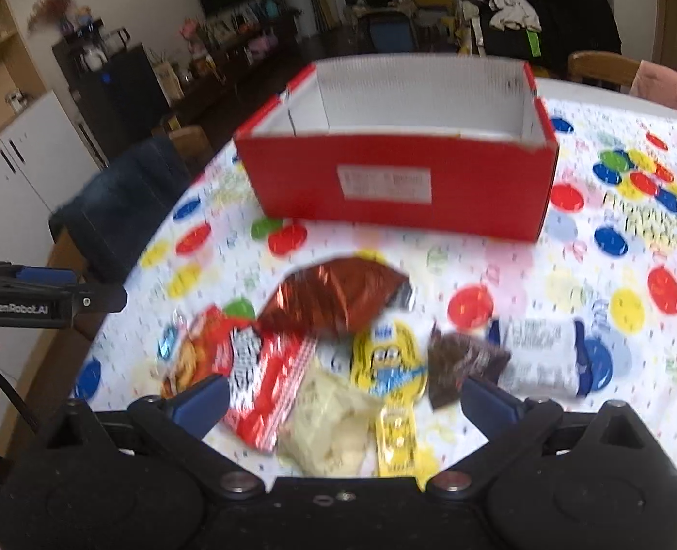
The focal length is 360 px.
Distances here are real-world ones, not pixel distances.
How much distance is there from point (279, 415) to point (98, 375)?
0.222 m

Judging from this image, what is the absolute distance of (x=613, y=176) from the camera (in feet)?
1.095

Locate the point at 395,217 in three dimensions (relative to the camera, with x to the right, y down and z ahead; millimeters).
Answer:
(52, -54, 332)

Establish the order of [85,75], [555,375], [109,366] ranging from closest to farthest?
[555,375]
[109,366]
[85,75]

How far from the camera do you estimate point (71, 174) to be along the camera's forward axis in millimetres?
1519

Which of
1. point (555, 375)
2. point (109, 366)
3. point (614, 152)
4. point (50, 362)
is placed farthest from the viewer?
point (50, 362)

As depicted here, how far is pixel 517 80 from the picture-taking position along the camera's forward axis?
35.5 centimetres

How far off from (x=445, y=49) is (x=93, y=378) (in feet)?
10.248

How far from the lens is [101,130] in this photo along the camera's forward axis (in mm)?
1884

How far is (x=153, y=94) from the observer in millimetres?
1980

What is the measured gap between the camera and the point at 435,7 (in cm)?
349.8

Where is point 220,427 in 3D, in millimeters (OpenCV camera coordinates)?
(-91, 115, 247)

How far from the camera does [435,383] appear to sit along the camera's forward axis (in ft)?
0.737

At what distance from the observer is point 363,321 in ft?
0.760

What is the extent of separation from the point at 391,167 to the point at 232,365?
0.649 feet

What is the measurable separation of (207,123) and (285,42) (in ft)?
6.340

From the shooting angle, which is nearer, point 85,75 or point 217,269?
point 217,269

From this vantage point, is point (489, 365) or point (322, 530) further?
point (489, 365)

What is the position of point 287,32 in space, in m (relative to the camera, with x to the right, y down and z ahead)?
(-0.630, -2.920, 3.605)

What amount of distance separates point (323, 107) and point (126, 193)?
0.376 meters

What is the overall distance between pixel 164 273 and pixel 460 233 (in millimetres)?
320

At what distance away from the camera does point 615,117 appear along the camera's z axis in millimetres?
417

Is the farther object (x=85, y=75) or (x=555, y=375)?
(x=85, y=75)
